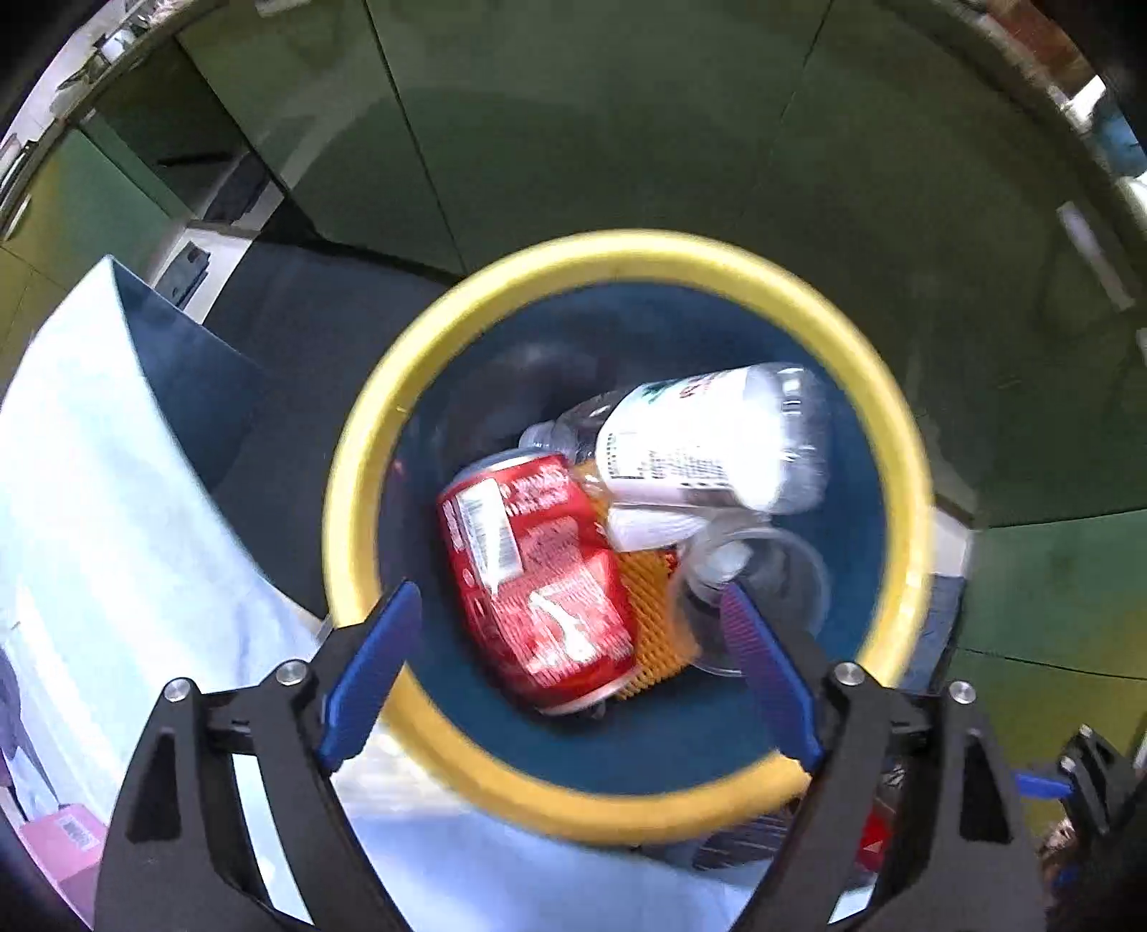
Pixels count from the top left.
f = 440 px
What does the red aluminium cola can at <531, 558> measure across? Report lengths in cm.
7.0 cm.
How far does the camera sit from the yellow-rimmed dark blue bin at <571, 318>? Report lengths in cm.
19.3 cm.
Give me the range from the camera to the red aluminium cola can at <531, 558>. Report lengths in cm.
18.6 cm.
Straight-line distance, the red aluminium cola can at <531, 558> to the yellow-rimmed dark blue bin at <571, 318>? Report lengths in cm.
10.8 cm.
